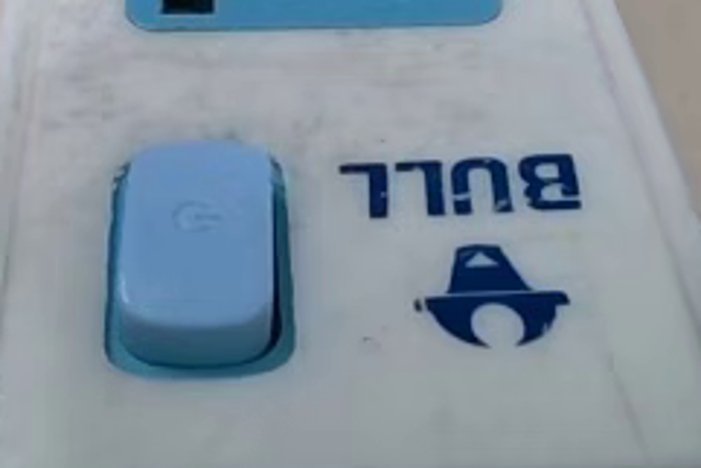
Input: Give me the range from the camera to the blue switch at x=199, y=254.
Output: around 0.072 m
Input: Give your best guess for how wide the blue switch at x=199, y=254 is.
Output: around 0.011 m
